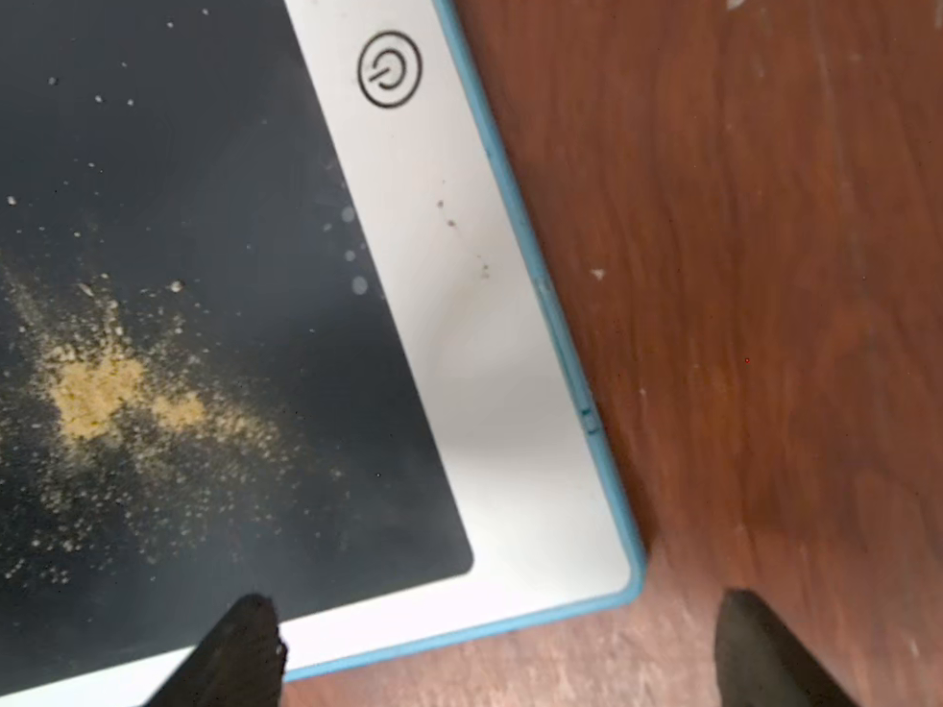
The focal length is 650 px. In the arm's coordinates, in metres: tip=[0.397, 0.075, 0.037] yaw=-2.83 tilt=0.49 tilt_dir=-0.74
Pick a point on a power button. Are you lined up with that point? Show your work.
Power button: pixel (388, 67)
Going straight down, the gripper lands at: (543, 559)
Offset right in the image ≈ -0.031 m
Offset up in the image ≈ 0.083 m
Image right, in the arm's axes = (cos(yaw), sin(yaw)) = (cos(-2.83), sin(-2.83)) = (-0.952, -0.307)
Image up, in the arm's axes = (-sin(yaw), cos(yaw)) = (0.307, -0.952)
Move = offset right × image right + offset up × image up = -0.031 × (-0.952, -0.307) + 0.083 × (0.307, -0.952) = (0.055, -0.069) m
Goal = tip + move = (0.397, 0.075) + (0.055, -0.069) = (0.452, 0.006) m
Length of the move = √(0.055² + (-0.069)²) = 0.088 m
Lined up (within 0.02 m)? 0.088 ≥ 0.02, so no
